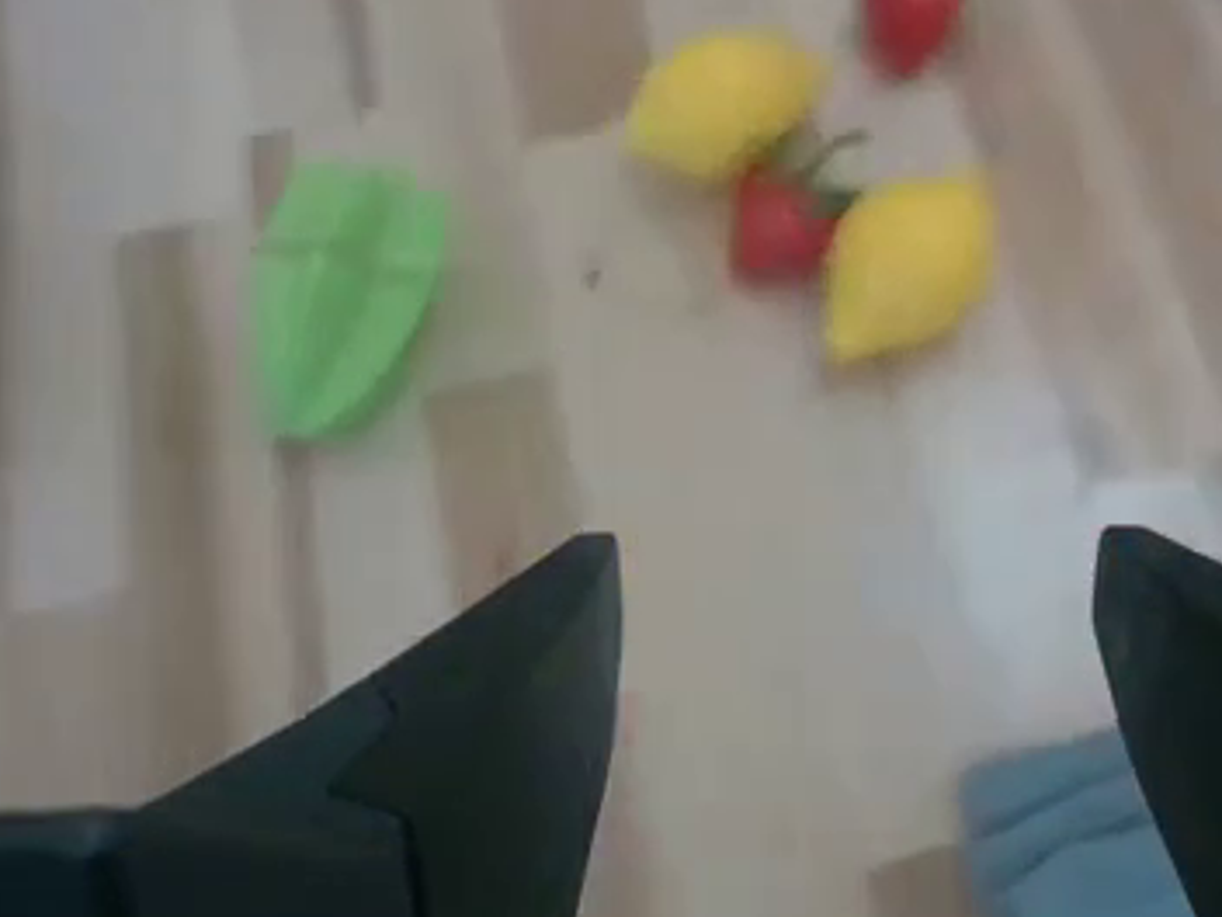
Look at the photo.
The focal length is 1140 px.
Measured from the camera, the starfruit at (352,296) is 30.3 cm away.
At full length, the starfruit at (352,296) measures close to 7.4 cm.
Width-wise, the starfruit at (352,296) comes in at 4.8 cm.
